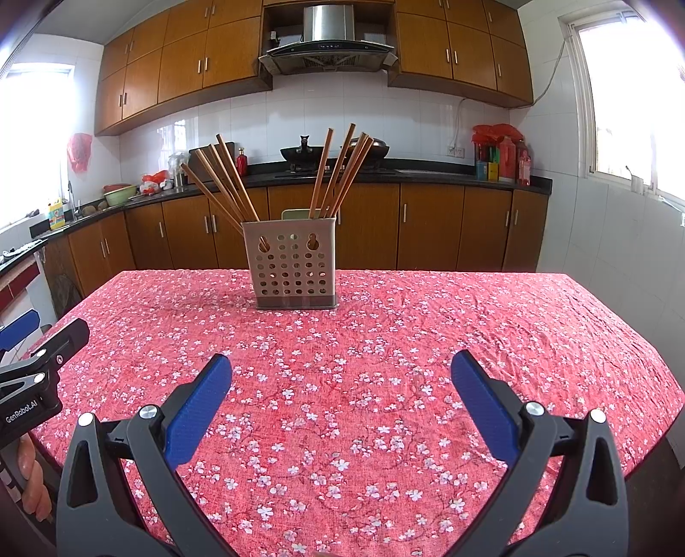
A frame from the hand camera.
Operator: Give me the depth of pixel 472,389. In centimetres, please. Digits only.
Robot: 8.7
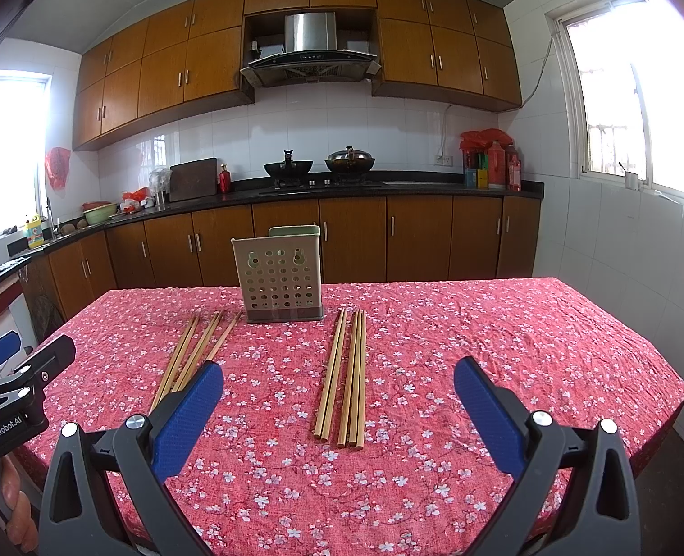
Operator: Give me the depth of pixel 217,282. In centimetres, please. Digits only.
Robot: 163.3
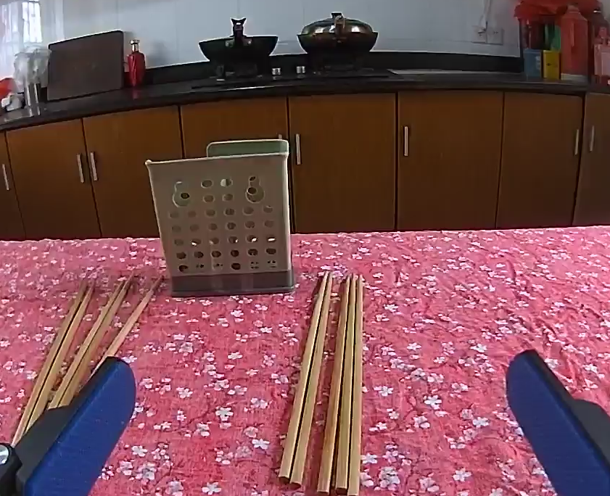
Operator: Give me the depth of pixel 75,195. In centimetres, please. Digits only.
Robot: 159.4
